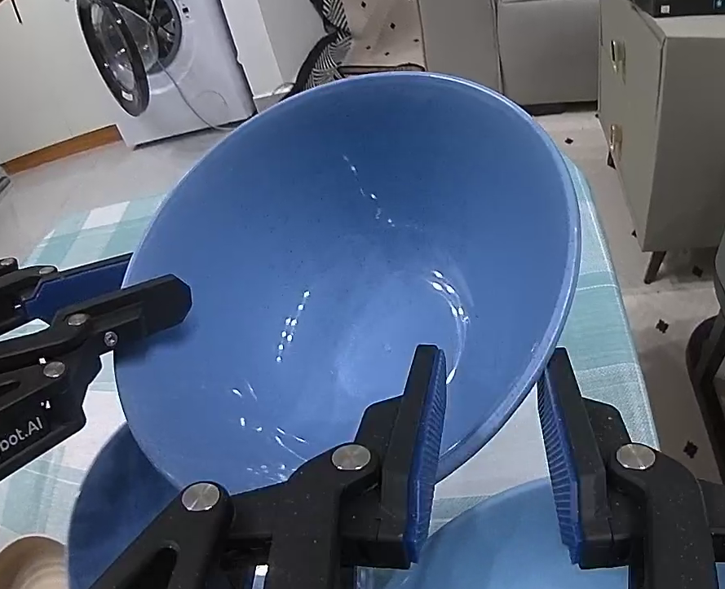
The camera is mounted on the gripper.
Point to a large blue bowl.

column 344, row 264

